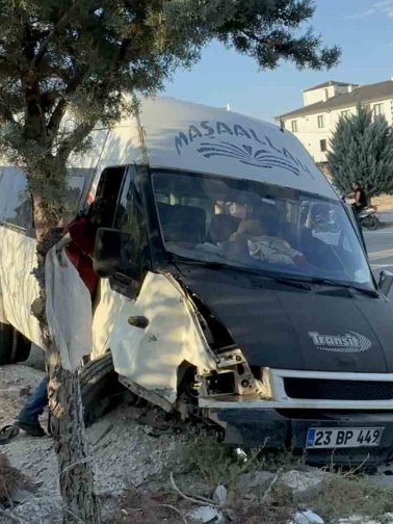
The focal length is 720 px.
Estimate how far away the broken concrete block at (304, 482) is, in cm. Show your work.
Edge pixels: (279, 478), (323, 485)
True span ≈ 26.2 cm
Span in the image = sqrt((323 - 279)^2 + (485 - 478)^2) = 45 px
Distance = focal length * true span / span in the image = 720 * 26.2 / 45 = 419.2 cm
